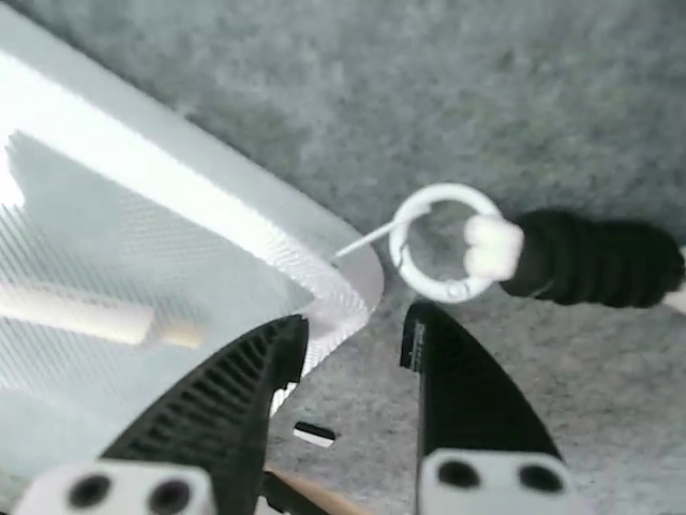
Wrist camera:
Question: Range to point x=238, y=491?
Answer: approximately 3.2 inches

Question: How far away does point x=89, y=148 sit from the point where this was shot?
Answer: approximately 4.4 inches

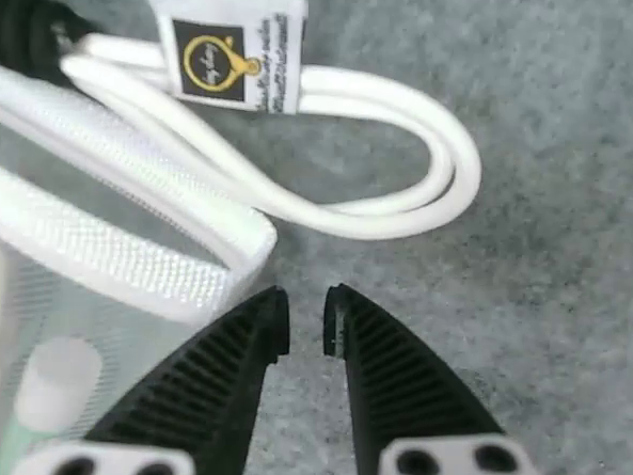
Question: Range to the tag at x=227, y=50?
Answer: approximately 4.1 inches

Question: How far away does point x=287, y=193 sit from the point where this was shot?
Answer: approximately 5.1 inches

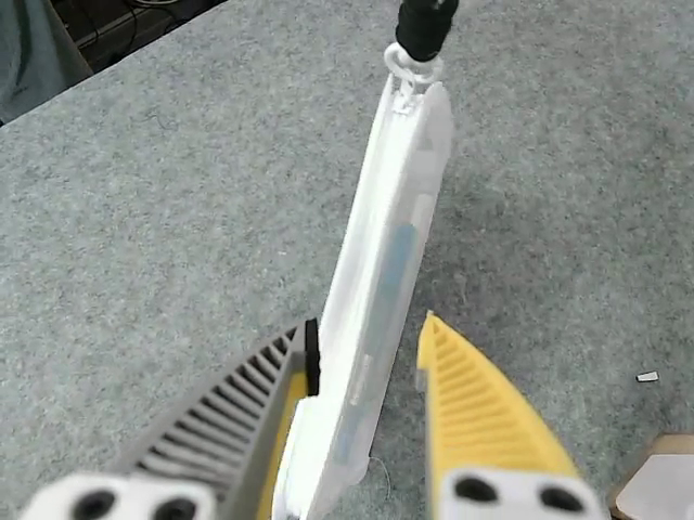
Question: Range to point x=545, y=347?
Answer: approximately 13.5 inches

Question: How far away does point x=445, y=83 sit from the point where this was shot?
Answer: approximately 17.4 inches

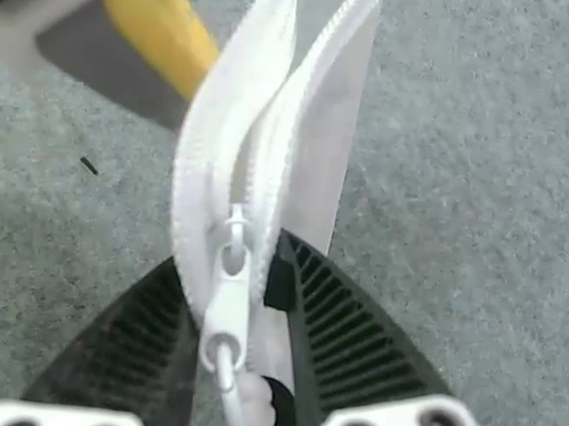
Question: Range to point x=474, y=115?
Answer: approximately 13.7 inches

Question: How far away does point x=124, y=346 sit from the point where this was shot?
Answer: approximately 3.7 inches

